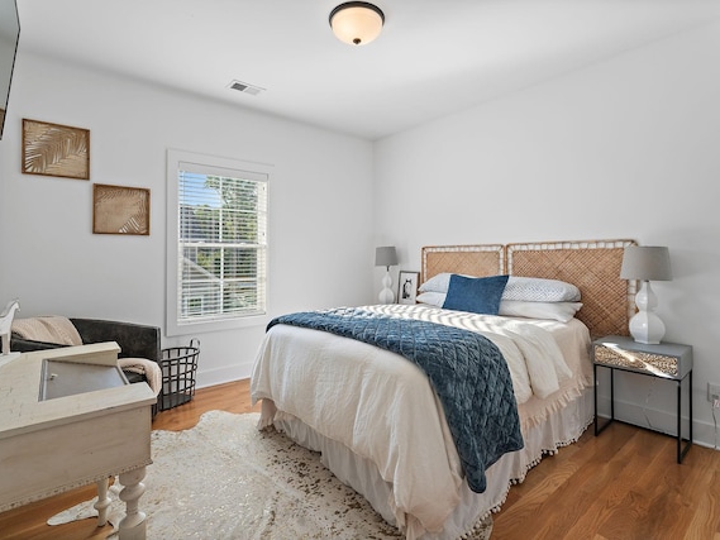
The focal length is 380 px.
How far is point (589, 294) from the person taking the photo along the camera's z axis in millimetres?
3032

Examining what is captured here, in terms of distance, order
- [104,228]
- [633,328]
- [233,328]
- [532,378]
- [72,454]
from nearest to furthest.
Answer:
1. [72,454]
2. [532,378]
3. [633,328]
4. [104,228]
5. [233,328]

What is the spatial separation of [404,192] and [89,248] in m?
3.22

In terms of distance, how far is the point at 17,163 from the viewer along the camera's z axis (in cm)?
276

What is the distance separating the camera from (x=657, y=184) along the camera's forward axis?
8.94ft

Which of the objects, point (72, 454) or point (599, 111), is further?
point (599, 111)

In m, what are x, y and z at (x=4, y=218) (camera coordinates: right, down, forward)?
(-2.55, -0.37, 2.71)

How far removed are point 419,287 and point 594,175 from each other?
1895 millimetres

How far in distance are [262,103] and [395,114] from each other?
4.51 ft

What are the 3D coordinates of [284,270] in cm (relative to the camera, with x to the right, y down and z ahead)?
(-84, 0, 420)

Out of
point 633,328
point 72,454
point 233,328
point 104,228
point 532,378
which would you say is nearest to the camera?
point 72,454

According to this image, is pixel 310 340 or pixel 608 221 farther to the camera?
pixel 608 221

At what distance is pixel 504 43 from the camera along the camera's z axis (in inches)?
107

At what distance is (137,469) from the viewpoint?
117cm

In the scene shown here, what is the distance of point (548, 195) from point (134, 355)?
3602mm

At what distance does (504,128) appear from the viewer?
3.62m

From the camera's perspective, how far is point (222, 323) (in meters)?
3.73

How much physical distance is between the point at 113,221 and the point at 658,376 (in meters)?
4.09

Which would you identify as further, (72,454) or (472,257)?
(472,257)

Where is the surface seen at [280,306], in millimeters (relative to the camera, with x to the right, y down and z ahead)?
(-868, 400, 4154)

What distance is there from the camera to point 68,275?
296 centimetres

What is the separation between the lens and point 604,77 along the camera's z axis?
2971 mm

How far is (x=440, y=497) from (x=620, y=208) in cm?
255
